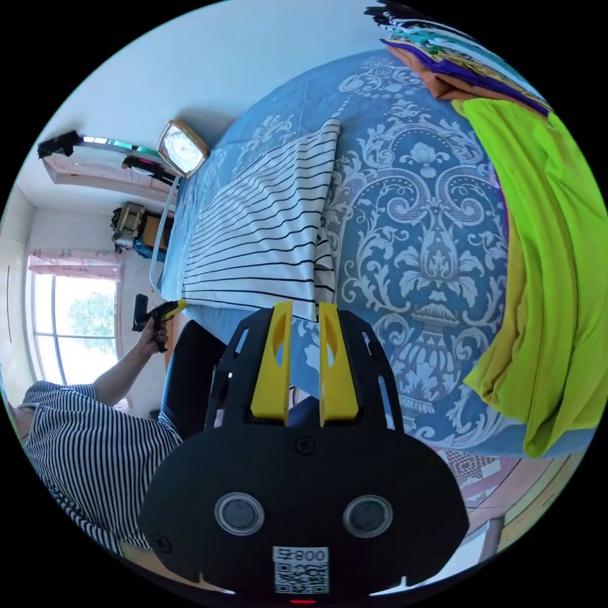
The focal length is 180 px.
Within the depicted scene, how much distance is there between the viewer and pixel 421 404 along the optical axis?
187mm

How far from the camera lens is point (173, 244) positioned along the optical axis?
1.185 metres

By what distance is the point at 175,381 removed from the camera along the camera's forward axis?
0.584 metres

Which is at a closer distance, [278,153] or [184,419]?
[278,153]

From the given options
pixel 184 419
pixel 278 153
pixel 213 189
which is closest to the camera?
pixel 278 153

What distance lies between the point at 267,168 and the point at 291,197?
0.673 ft

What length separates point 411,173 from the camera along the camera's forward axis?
20.8 centimetres

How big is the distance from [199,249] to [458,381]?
0.960m

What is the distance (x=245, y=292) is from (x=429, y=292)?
384 millimetres

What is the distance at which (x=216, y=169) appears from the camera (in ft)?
2.535

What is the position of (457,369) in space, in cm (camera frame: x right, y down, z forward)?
(19.3, 7.5, 16.8)

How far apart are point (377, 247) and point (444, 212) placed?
0.118 metres

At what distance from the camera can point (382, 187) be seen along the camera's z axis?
241 millimetres

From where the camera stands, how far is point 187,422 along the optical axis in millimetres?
521

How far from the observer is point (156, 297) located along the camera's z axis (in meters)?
3.281

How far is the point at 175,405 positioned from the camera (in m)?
0.542

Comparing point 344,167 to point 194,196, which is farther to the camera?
point 194,196

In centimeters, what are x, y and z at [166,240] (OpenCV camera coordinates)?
(-273.1, -136.9, 268.2)

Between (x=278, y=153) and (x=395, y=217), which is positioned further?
(x=278, y=153)

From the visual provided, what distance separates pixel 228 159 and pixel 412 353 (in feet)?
3.702

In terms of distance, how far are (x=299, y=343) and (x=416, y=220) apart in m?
0.280

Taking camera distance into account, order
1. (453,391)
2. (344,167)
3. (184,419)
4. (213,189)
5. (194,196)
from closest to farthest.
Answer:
1. (453,391)
2. (344,167)
3. (184,419)
4. (213,189)
5. (194,196)

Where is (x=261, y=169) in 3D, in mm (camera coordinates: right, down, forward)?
(-141, -443, 445)
